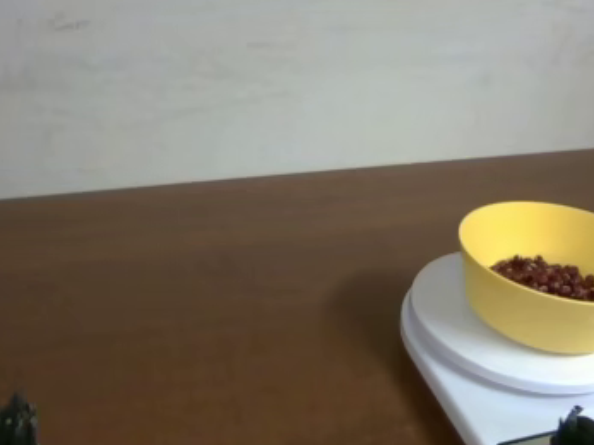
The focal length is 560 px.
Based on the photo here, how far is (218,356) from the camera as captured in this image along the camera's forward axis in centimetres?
36.9

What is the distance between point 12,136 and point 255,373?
0.38m

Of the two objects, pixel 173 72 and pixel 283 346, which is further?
pixel 173 72

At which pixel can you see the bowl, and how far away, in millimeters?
[564,272], 369 millimeters

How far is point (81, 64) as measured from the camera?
54.5 centimetres

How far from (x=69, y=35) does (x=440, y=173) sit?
41.9 cm

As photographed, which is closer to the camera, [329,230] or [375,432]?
[375,432]

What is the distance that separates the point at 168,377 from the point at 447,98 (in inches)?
18.29

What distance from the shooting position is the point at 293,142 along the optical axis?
0.63m

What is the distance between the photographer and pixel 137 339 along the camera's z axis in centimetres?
38.3

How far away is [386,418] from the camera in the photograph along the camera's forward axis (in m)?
0.32

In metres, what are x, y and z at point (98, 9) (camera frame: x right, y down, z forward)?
(-0.186, -0.199, 0.528)

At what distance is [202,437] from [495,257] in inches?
8.95

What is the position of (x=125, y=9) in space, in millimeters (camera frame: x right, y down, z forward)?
(-162, -201, 533)

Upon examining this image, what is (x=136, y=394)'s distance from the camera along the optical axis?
0.34m

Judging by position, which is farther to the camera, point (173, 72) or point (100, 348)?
point (173, 72)

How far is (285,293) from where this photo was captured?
1.427 ft

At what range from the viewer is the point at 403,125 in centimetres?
65.4
